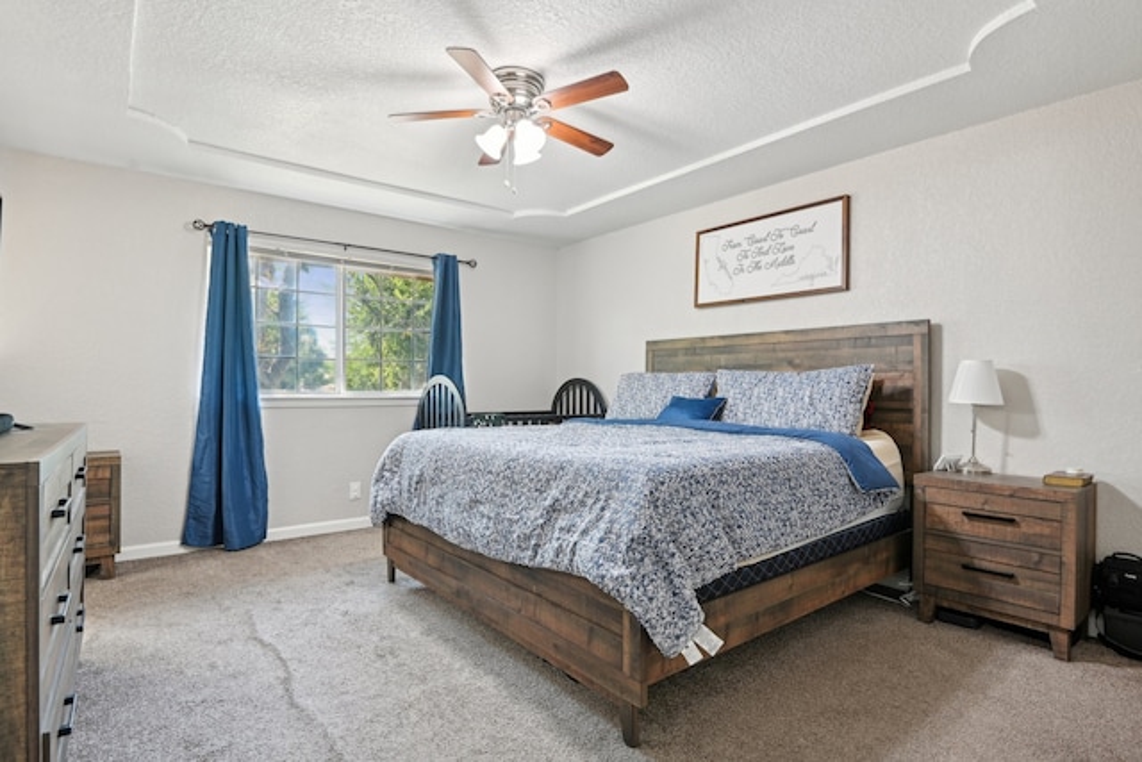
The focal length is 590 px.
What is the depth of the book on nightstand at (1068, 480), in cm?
242.6
